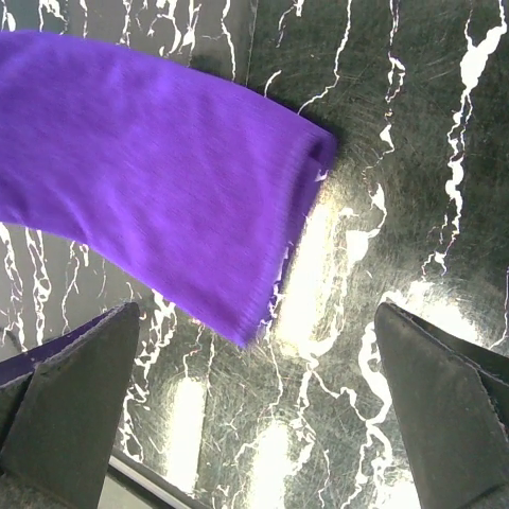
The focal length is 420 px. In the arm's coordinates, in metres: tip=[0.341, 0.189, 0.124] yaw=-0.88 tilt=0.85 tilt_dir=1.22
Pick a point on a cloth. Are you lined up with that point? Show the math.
Cloth: at (137, 156)
Going straight down, the gripper lands at: (352, 263)
Gap right in the picture ≈ -0.147 m
Gap up in the picture ≈ 0.067 m
Picture right, in the arm's axes = (cos(yaw), sin(yaw)) = (cos(-0.88), sin(-0.88)) = (0.637, -0.771)
Picture up, in the arm's axes = (-sin(yaw), cos(yaw)) = (0.771, 0.637)
Move = gap right × picture right + gap up × picture up = -0.147 × (0.637, -0.771) + 0.067 × (0.771, 0.637) = (-0.042, 0.156) m
New position = tip + move = (0.341, 0.189) + (-0.042, 0.156) = (0.299, 0.345) m
Length of the move = √((-0.042)² + 0.156²) = 0.162 m
Lined up (within 0.02 m)? 0.162 ≥ 0.02, so no
